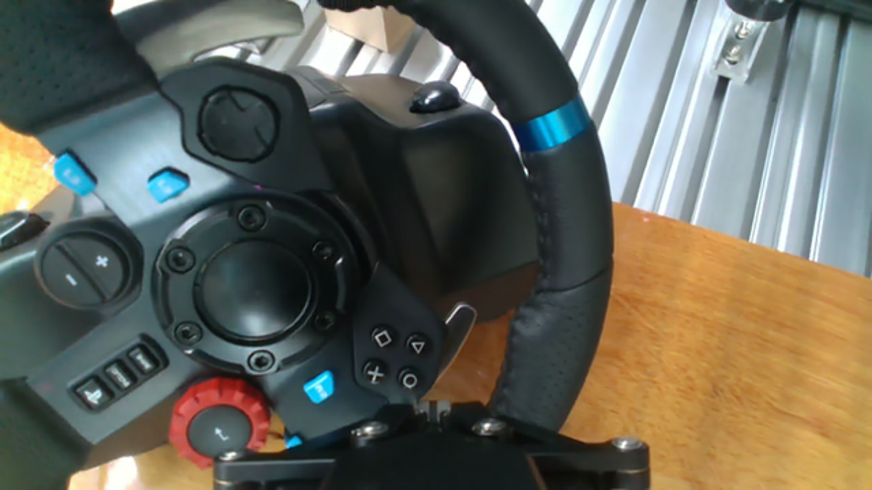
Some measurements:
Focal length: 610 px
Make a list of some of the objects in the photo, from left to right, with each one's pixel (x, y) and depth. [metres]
1. black racing steering wheel: [63, 61]; 0.188 m
2. cardboard box: [383, 29]; 0.473 m
3. metal bracket: [740, 38]; 0.473 m
4. slotted aluminum plate: [781, 158]; 0.447 m

